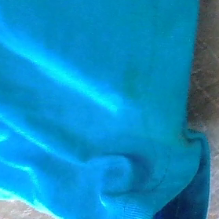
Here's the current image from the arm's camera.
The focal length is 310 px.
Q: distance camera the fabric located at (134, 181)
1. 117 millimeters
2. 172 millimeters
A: 1. 117 millimeters
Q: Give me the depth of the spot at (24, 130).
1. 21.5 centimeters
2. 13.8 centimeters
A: 2. 13.8 centimeters
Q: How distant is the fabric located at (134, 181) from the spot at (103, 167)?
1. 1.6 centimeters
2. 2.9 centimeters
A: 1. 1.6 centimeters
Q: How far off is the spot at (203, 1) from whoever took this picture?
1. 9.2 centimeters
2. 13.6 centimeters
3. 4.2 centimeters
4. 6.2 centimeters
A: 1. 9.2 centimeters
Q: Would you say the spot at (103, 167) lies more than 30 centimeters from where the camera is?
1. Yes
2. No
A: 2. No
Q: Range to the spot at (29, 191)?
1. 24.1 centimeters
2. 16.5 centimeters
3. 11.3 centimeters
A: 2. 16.5 centimeters
